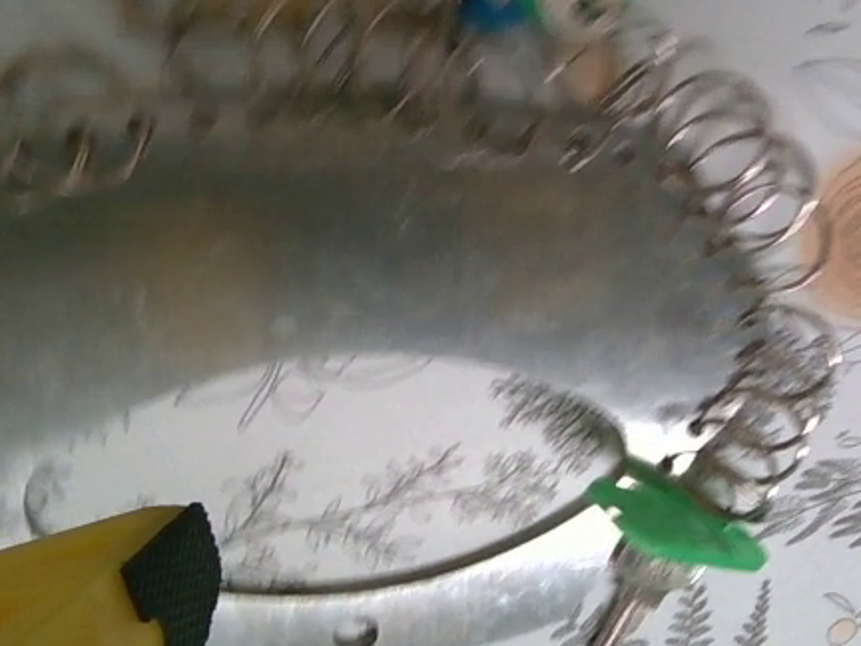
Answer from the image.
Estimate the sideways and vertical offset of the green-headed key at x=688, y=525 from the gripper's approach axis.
right by 3.1 cm; down by 4.9 cm

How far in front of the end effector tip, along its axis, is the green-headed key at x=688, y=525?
5.0 cm

